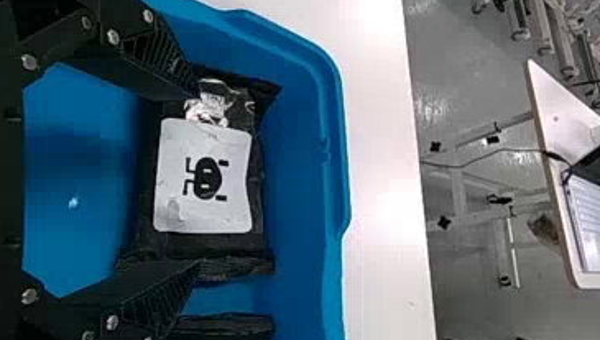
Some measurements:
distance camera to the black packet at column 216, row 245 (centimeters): 21.4
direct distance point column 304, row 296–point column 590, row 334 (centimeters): 327.3
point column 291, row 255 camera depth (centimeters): 22.8
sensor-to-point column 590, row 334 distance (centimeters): 243.1
